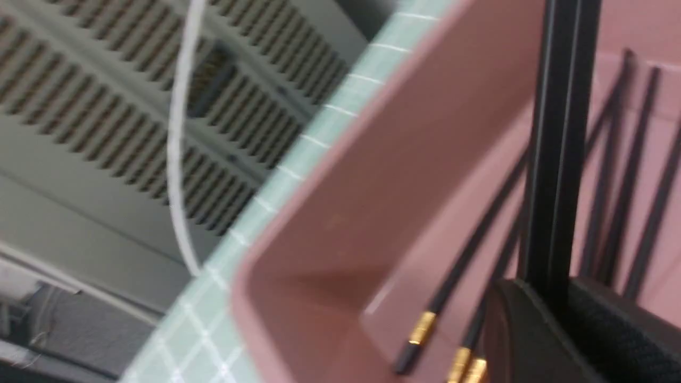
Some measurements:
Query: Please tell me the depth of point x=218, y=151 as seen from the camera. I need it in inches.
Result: approximately 30.9 inches
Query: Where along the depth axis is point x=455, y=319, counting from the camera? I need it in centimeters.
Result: approximately 30.6 centimeters
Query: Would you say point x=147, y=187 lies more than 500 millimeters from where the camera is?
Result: yes
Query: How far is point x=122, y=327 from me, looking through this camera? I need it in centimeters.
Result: approximately 194.3 centimeters
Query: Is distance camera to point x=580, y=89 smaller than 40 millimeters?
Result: no
